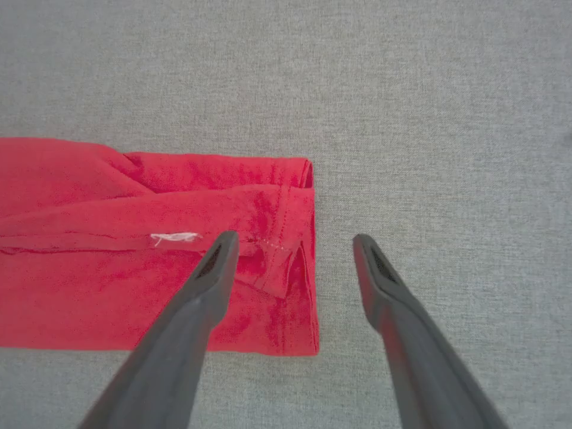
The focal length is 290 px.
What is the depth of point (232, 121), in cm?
18.6
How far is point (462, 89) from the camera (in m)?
0.171
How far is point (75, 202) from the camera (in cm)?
17.7
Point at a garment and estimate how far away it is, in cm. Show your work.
Pixel: (62, 230)
Edges: (107, 348), (113, 149)
Size in pixels = sqrt((113 - 107)^2 + (348 - 149)^2) = 199 px
Actual size: about 12.4 cm
Distance = focal length * actual size / size in pixels = 290 * 12.4 / 199 = 18.1 cm
